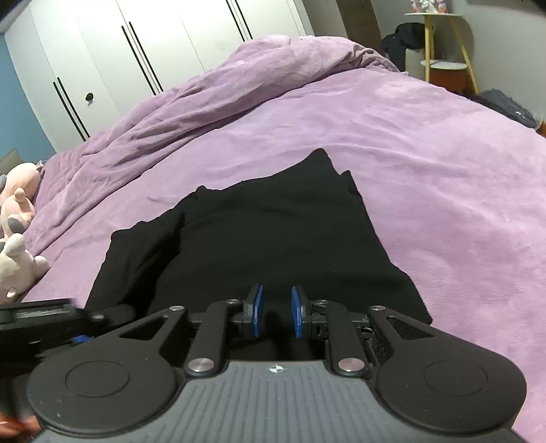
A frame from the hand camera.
Query: What's the camera-distance offset of the small yellow-legged side table at <444, 61> beyond the rumpled purple duvet at <239, 74>?
1) 65.1 centimetres
2) 29.6 centimetres
Result: 1
Query: What's the additional depth of the surface at <340, 127> compared with the surface at <489, 279>?
1) 16.7 centimetres
2) 23.7 centimetres
Result: 2
Query: What is the depth value of the surface at <434, 205>?
1) 9.9 centimetres
2) 14.1 centimetres
3) 20.2 centimetres
Result: 3
